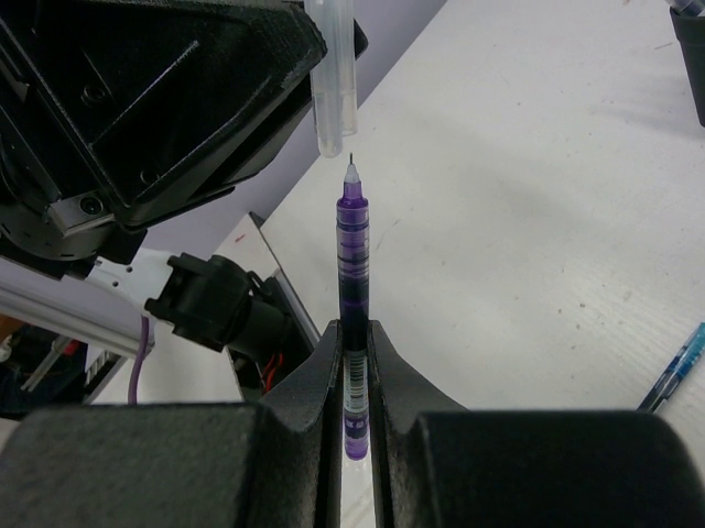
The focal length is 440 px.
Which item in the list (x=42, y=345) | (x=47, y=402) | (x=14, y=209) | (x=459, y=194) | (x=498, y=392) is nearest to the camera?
(x=14, y=209)

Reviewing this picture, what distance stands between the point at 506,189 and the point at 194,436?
0.410 m

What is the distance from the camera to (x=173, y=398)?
24.20 inches

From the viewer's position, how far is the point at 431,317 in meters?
0.392

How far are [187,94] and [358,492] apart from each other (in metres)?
0.327

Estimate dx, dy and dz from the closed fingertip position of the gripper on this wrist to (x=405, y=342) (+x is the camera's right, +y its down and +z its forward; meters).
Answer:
(0.042, 0.048, 0.247)

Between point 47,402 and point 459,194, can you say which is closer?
point 459,194

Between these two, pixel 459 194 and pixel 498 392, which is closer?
pixel 498 392

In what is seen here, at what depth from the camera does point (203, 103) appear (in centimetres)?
11.5

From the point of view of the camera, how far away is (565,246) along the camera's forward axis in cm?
33.8

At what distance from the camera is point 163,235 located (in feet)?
2.277

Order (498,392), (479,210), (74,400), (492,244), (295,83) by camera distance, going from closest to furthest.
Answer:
(295,83) → (498,392) → (492,244) → (479,210) → (74,400)

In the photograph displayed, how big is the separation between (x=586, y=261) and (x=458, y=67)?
1.122 ft

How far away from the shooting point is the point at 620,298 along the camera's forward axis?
29.3 centimetres

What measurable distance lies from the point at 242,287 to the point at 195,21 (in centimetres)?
36.1

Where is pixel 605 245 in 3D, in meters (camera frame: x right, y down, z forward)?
(0.180, -0.018, 0.317)

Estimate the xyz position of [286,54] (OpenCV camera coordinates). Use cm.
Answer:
(-1.7, -4.8, 9.6)

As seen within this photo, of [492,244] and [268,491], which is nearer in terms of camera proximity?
[268,491]

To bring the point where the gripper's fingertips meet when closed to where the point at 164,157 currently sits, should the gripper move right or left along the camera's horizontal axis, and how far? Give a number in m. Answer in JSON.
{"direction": "left", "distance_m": 0.058}

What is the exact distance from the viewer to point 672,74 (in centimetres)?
34.7

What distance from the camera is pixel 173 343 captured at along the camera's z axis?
69.6 centimetres

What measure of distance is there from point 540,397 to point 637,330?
7.6 centimetres

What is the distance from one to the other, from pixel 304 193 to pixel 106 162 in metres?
0.540

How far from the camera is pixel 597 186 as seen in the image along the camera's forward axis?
1.129 ft

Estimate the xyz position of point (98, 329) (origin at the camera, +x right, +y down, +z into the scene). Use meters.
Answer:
(-0.427, 0.096, 0.697)

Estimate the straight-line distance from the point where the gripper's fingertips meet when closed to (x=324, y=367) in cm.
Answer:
5.0

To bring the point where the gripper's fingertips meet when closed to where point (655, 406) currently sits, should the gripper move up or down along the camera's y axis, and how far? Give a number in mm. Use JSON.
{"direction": "down", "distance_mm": 61}
